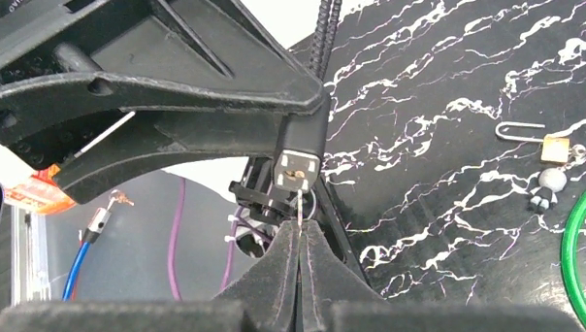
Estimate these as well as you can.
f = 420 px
Find the distance between pixel (x=469, y=177) and the camera. Use centimeters.
50.2 centimeters.
Find the distance between pixel (x=101, y=155) and the camera. Use centimeters.
19.5 centimeters.
Find the distance between pixel (x=155, y=178) and the camera. Use centimeters.
71.2 centimeters.
Find the distance between pixel (x=423, y=132) and the camera. Use centimeters.
54.8 centimeters.
Find the distance between pixel (x=309, y=107) and the camera. Use centimeters.
15.9 centimeters.
